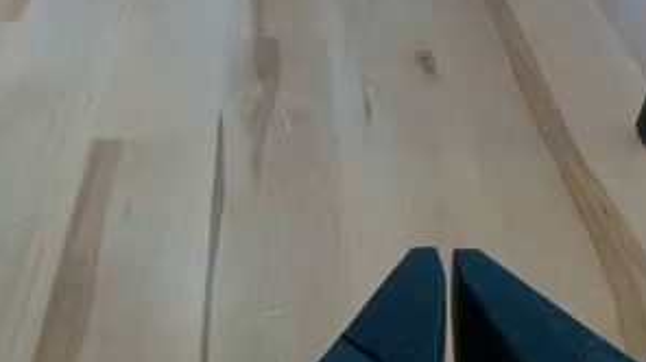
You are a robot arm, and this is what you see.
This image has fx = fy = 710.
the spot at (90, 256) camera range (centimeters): 22
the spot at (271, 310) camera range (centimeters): 21
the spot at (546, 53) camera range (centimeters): 30
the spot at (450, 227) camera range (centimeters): 23
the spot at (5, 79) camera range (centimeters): 29
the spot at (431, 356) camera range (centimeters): 7
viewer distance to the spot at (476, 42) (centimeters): 31
